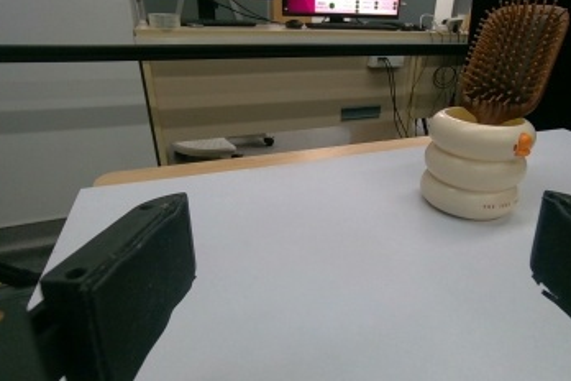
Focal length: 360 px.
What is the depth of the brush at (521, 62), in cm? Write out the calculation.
Actual size ≈ 8.0 cm
Edges: (473, 44), (549, 73)
Apparent size = √((549 - 473)² + (73 - 44)²) = 81 px
Depth = focal length · actual size / apparent size = 360 · 8.0 / 81 = 35.6 cm
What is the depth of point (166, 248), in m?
0.078
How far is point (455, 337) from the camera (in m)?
0.232
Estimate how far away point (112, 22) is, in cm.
113.6
